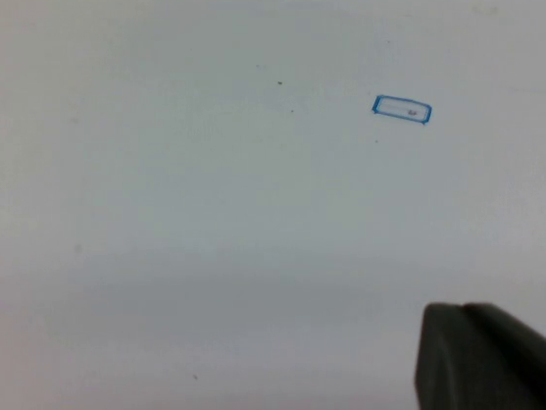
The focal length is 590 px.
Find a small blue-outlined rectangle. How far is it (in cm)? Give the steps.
Pixel: (401, 111)
Edge pixels: (374, 102), (431, 115)
Span in pixels = √((431 − 374)² + (115 − 102)²) = 58 px
True span ≈ 3.7 cm
Depth = focal length × true span ÷ span in pixels = 590 × 3.7 ÷ 58 = 37.6 cm
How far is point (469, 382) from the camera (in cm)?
8.2
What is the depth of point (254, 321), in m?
0.275
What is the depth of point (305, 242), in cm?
30.9
